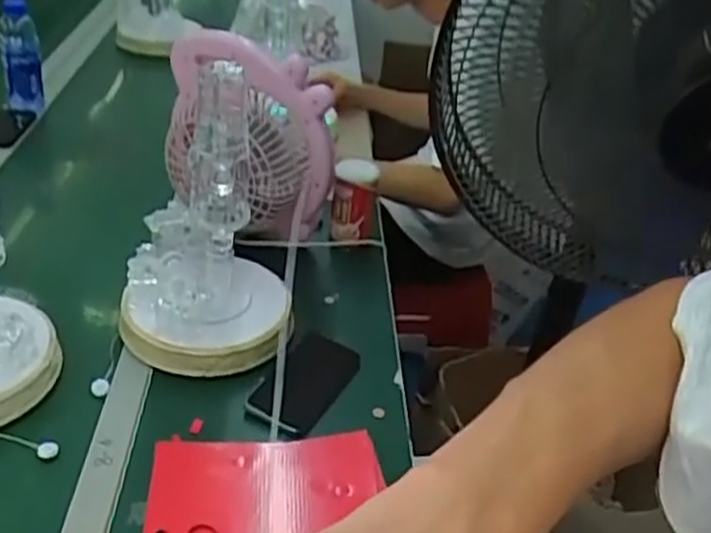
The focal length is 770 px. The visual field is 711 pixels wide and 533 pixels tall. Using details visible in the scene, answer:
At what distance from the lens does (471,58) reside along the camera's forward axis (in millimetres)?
653

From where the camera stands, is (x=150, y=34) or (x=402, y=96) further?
(x=150, y=34)

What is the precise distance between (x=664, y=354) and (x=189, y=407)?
0.644m

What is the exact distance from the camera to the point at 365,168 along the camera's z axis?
1.180m

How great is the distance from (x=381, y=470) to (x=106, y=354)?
1.210ft

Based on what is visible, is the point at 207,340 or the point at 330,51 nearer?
the point at 207,340

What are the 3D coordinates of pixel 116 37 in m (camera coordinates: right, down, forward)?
(-0.650, -0.623, 2.068)

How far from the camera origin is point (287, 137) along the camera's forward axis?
103.1 centimetres

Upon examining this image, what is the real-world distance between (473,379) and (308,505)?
0.709m

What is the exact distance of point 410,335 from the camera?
6.220 feet

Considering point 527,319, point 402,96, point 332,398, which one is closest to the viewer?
point 332,398

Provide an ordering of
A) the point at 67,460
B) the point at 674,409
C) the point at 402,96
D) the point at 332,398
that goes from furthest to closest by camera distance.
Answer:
the point at 402,96
the point at 332,398
the point at 67,460
the point at 674,409

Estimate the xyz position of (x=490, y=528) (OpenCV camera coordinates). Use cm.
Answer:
(4.7, 9.1, 27.0)

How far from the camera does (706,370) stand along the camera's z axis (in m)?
0.353

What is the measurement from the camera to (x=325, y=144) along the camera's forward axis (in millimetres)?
1097

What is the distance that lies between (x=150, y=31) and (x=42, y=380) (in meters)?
1.405

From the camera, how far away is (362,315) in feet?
3.380

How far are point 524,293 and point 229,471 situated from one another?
1.289 m

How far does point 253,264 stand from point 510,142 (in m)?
0.403

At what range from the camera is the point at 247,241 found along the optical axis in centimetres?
109.5

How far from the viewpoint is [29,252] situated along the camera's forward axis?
65.22 inches

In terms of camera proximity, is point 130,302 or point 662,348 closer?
point 662,348

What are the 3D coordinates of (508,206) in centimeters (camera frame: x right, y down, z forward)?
(13.4, -5.3, 68.1)
